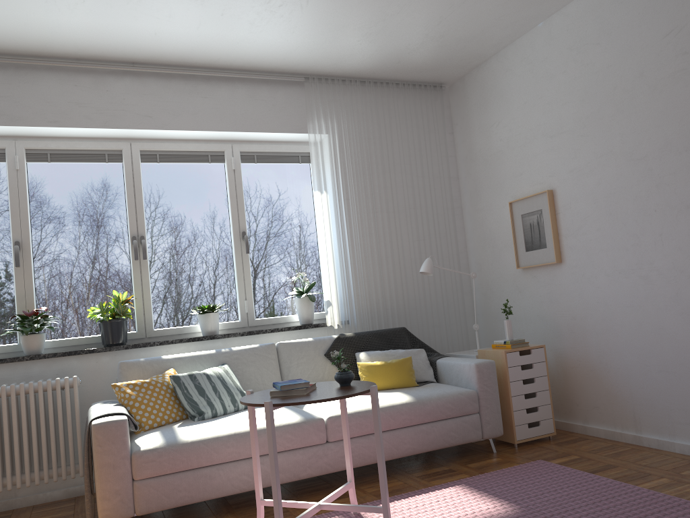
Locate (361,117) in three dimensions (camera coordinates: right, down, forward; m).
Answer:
(0.13, -1.24, 4.88)

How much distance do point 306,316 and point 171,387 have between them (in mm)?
1336

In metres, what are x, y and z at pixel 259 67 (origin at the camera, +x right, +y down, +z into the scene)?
(-0.65, -1.53, 4.53)

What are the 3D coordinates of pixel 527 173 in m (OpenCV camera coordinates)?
(1.37, -0.73, 4.50)

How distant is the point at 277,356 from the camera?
13.8 ft

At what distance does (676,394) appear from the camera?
3470 mm

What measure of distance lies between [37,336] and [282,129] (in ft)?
7.54

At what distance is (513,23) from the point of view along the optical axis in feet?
13.8

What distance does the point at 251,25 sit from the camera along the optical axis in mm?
3865

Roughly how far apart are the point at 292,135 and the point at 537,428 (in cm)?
285

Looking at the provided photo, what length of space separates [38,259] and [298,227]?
1.94 meters

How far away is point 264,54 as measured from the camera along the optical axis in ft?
14.1

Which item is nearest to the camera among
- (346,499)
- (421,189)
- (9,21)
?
(346,499)

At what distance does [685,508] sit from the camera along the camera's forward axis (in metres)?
2.61

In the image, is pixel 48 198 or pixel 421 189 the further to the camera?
pixel 421 189

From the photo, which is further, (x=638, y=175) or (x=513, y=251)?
(x=513, y=251)

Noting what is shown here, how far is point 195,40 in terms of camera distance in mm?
3989

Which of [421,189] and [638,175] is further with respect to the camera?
[421,189]

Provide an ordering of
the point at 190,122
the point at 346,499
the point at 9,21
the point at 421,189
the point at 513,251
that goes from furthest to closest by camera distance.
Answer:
1. the point at 421,189
2. the point at 513,251
3. the point at 190,122
4. the point at 9,21
5. the point at 346,499

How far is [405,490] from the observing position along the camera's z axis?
3.30m

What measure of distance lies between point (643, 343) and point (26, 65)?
438cm

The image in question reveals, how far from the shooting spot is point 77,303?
423 cm

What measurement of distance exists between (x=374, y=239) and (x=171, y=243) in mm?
1582
